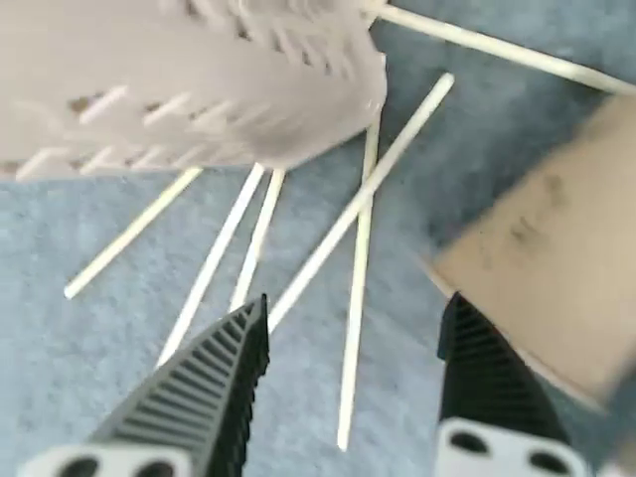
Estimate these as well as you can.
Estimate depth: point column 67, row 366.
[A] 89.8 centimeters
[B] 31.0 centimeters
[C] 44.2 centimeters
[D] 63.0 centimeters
B

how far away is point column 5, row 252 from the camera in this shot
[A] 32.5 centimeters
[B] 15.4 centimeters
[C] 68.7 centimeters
A

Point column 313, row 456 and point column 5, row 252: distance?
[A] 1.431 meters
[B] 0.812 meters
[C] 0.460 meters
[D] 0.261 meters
D

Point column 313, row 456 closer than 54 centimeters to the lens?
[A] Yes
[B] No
A

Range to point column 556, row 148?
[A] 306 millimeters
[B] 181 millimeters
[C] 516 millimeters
B

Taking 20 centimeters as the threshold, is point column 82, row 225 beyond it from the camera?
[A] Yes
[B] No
A

